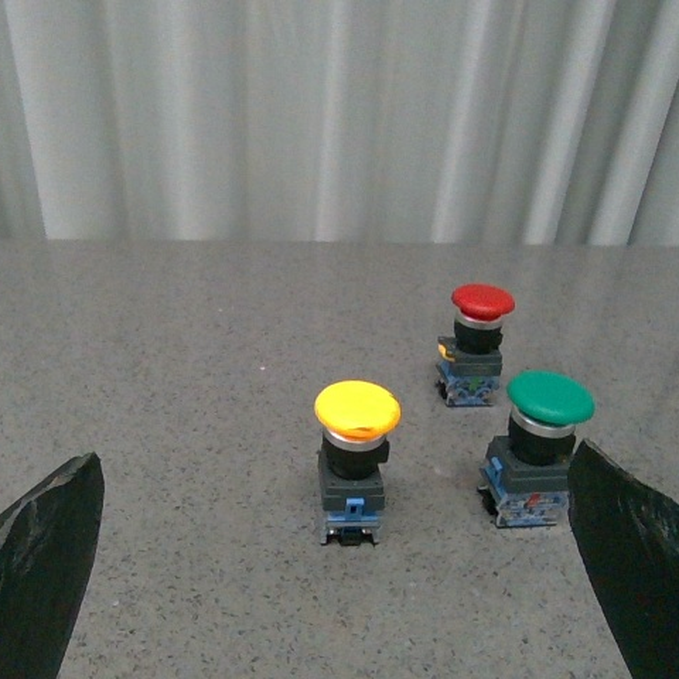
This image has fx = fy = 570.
Prompt: Starting at the yellow button located at (361, 410) in the picture, which horizontal direction leads away from the red-capped button located at (483, 303), left or right?
Response: left

Prompt: Is pulling the yellow button located at (361, 410) to the left in the photo a way to move it away from the red-capped button located at (483, 303)?
Response: yes

